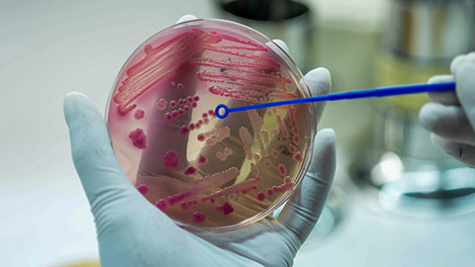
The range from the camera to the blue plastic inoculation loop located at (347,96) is 331 millimetres.
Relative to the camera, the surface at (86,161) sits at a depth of 340 millimetres.
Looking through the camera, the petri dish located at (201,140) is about 366 millimetres away.
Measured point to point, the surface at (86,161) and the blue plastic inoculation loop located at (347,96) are 110 millimetres apart.
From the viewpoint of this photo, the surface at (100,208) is 340 millimetres away.
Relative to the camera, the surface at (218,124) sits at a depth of 367 millimetres.
